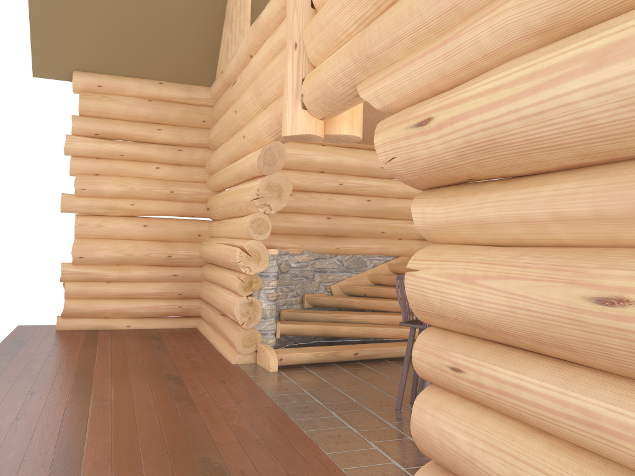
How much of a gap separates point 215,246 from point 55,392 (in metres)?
3.35

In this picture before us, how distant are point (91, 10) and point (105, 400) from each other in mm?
6372

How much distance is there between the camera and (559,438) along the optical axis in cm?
215

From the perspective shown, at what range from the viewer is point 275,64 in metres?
5.80

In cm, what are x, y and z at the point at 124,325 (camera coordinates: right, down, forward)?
(-334, 151, 955)

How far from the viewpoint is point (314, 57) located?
16.1ft

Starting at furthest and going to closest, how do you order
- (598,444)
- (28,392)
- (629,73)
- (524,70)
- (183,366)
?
(183,366) > (28,392) > (524,70) > (598,444) > (629,73)

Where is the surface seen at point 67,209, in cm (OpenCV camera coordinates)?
(-420, -49, 926)

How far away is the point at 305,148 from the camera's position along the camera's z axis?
869 cm

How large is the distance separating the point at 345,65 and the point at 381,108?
61cm

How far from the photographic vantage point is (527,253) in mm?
2289

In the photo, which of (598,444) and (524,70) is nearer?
(598,444)

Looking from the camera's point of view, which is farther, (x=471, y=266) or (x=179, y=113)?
(x=179, y=113)

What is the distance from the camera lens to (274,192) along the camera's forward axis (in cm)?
692

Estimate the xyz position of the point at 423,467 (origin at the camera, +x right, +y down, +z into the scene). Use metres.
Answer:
(0.57, 1.24, 2.97)

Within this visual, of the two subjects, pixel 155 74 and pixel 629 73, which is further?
pixel 155 74

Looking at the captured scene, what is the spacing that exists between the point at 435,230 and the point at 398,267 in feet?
20.4

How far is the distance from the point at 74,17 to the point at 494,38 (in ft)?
26.9

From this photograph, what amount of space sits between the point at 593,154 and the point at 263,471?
3005 mm

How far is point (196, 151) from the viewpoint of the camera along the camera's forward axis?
9.87 m

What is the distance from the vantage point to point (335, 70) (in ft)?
13.8

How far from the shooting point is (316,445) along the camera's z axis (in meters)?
4.38

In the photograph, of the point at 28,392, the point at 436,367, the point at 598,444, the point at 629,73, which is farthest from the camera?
the point at 28,392
